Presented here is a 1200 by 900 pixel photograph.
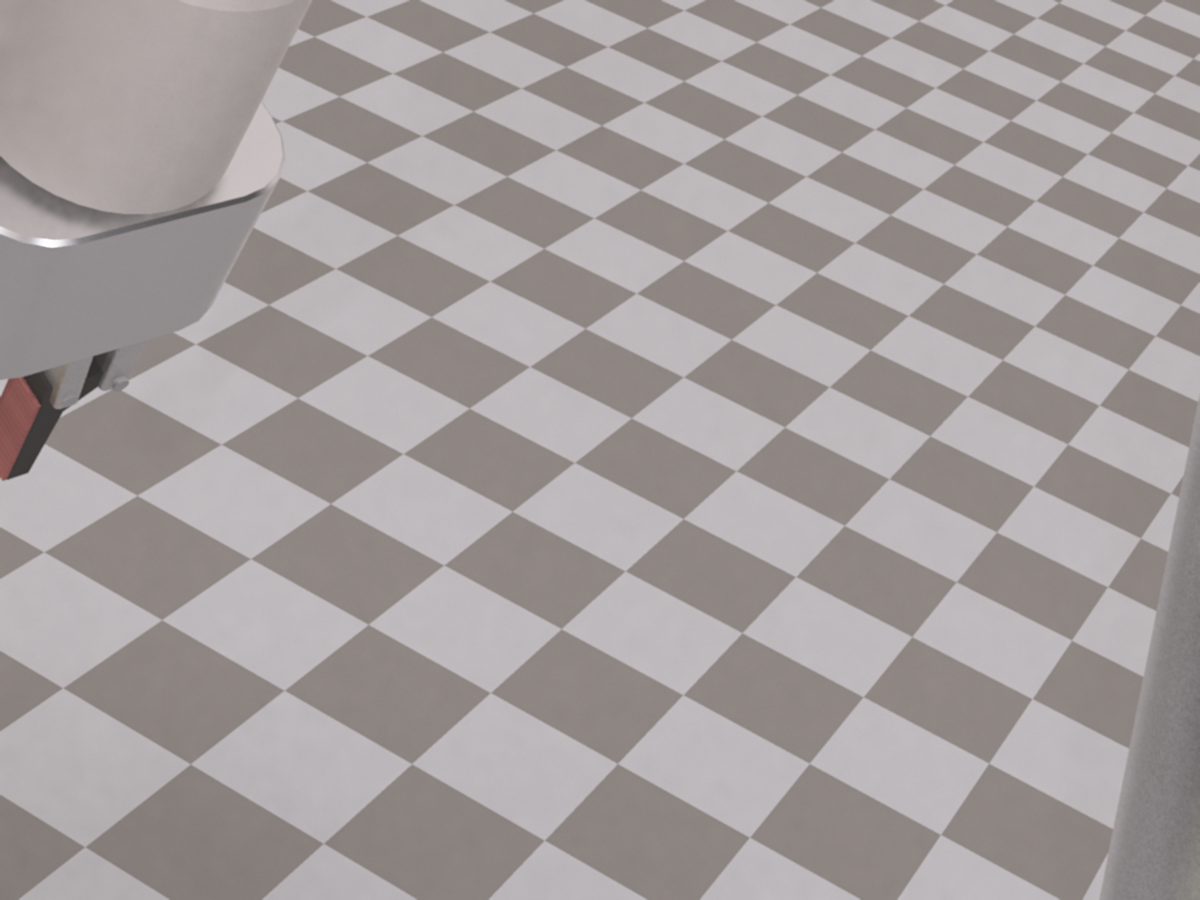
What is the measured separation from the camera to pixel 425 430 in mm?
873

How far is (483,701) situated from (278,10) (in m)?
0.36

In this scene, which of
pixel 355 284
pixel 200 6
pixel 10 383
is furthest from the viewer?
pixel 355 284

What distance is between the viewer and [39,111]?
437 mm

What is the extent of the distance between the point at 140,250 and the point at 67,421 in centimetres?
36.3

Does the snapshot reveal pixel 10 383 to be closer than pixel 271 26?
No

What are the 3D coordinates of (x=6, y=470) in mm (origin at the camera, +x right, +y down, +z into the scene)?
(-152, 5, 577)

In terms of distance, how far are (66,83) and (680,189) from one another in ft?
2.33

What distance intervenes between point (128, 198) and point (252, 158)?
4.0 cm

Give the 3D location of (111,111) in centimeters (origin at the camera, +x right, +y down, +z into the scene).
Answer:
(-9.4, -6.5, 43.2)

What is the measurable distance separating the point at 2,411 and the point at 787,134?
71.3 cm

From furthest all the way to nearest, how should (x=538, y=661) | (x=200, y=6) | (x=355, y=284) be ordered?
(x=355, y=284) > (x=538, y=661) > (x=200, y=6)

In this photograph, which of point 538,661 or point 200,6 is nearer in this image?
point 200,6

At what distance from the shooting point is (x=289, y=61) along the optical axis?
3.714 ft

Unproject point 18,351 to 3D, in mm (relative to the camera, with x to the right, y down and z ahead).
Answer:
(-123, -21, 476)

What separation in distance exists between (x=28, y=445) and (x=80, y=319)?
102 millimetres

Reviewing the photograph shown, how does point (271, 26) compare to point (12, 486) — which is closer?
point (271, 26)

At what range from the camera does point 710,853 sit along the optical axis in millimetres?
706

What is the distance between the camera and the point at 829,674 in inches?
31.65

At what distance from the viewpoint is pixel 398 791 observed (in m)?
0.69

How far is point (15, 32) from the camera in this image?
16.96 inches

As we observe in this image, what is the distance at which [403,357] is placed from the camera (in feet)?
3.00

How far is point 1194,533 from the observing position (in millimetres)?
302
